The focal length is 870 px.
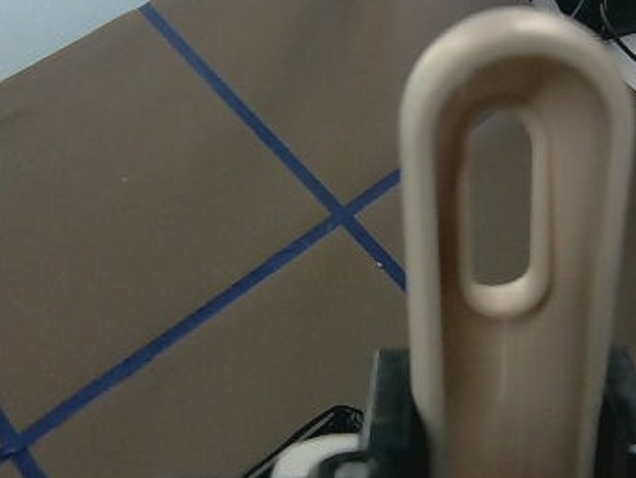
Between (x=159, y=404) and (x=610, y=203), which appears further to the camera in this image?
(x=159, y=404)

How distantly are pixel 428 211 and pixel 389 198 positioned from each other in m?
0.469

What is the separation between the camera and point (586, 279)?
0.408 feet

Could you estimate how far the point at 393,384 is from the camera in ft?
0.467

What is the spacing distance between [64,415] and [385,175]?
0.246 metres

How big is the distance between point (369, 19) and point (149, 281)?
0.832 feet

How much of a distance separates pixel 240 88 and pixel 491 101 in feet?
1.733

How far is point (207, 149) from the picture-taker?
611 millimetres

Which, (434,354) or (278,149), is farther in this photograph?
(278,149)

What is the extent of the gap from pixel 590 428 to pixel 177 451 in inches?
16.36

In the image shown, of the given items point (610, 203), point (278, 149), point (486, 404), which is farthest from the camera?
point (278, 149)

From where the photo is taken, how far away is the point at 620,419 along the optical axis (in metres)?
0.126

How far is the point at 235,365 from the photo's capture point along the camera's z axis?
1.783 feet

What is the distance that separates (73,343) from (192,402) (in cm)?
8.4

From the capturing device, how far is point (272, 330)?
552mm

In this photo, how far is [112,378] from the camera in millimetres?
545

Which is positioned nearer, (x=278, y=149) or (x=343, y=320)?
(x=343, y=320)

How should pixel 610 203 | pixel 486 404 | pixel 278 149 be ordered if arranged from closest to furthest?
1. pixel 610 203
2. pixel 486 404
3. pixel 278 149

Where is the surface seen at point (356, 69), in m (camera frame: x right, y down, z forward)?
(0.028, -0.124, 0.633)

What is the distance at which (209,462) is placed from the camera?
520 mm

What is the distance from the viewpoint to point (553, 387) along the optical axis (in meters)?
0.139

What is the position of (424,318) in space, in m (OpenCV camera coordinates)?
(0.016, 0.012, 0.129)

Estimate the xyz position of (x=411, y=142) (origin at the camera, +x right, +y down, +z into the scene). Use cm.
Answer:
(1.2, -1.3, 11.4)
